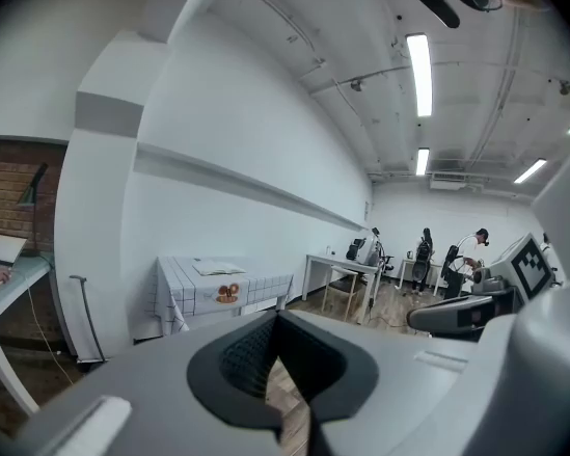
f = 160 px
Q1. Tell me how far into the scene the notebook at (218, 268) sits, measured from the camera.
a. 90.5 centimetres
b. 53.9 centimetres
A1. a

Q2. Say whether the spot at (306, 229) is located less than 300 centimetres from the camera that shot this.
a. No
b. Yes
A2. b

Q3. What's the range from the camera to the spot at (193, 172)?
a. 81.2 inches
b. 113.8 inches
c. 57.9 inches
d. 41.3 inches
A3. d

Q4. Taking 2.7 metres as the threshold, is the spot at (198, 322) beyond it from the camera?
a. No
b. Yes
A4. a

